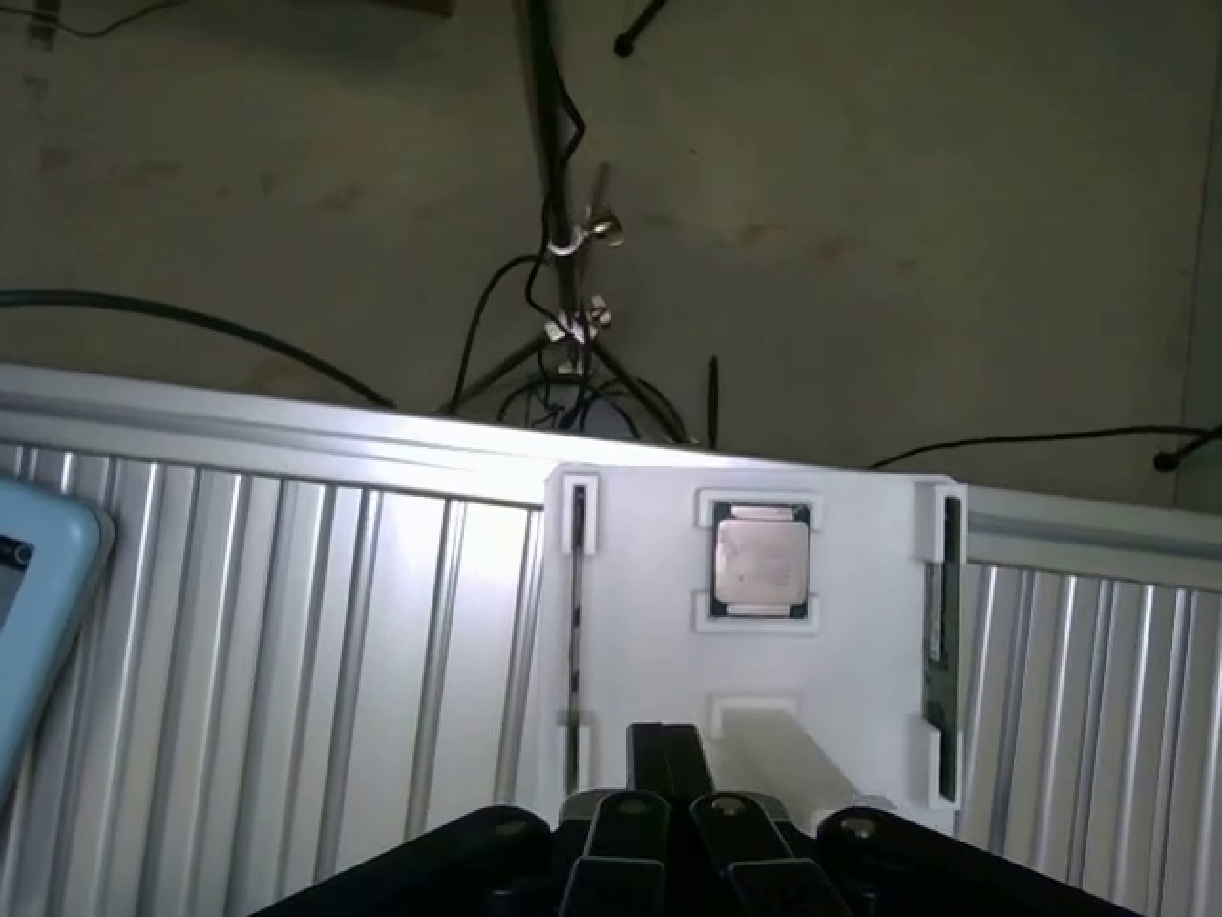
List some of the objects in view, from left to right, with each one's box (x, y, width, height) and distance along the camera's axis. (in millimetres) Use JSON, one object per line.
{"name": "black tripod stand", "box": [447, 0, 238, 443], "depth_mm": 321}
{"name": "white plastic tray", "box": [519, 468, 443, 361], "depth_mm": 351}
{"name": "silver CPU processor", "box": [710, 502, 101, 117], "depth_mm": 339}
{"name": "black tripod stand", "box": [1153, 426, 69, 46], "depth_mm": 1258}

